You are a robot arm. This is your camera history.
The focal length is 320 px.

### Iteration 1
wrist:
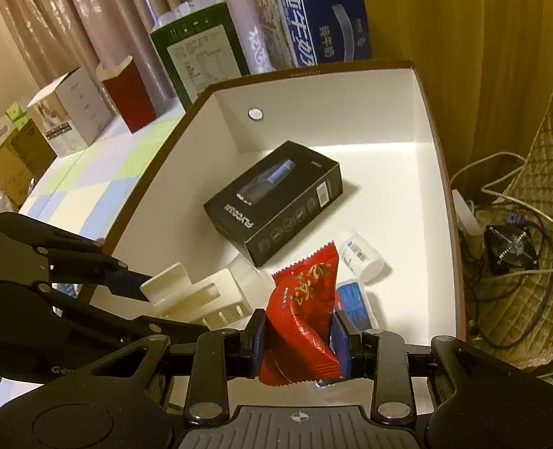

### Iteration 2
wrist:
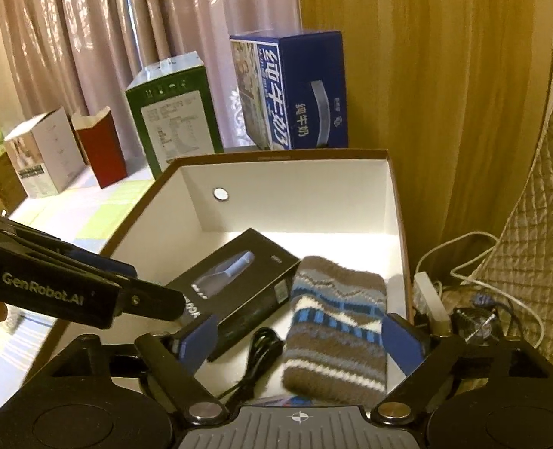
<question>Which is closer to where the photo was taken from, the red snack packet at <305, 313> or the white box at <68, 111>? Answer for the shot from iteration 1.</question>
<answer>The red snack packet.</answer>
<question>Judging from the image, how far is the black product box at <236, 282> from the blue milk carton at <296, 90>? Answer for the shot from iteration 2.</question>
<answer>0.244 meters.</answer>
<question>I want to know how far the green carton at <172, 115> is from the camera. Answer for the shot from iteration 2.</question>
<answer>0.439 meters.</answer>
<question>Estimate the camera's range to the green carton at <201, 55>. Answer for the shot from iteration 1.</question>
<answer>0.435 meters.</answer>
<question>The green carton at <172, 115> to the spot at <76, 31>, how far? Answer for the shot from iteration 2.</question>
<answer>1.349 meters.</answer>
